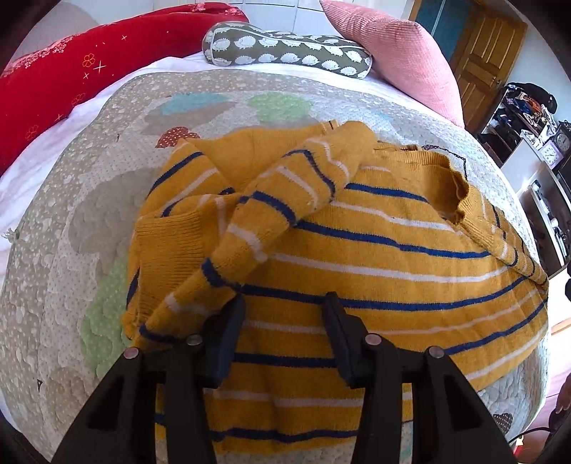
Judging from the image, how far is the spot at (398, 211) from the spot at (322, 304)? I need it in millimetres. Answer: approx. 86 mm
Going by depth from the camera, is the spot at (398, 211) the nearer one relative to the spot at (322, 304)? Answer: nope
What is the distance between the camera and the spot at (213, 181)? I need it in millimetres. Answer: approx. 152 mm
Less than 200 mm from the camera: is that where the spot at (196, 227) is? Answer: yep
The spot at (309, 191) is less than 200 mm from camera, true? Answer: yep
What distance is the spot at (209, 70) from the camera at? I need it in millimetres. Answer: approx. 295 mm
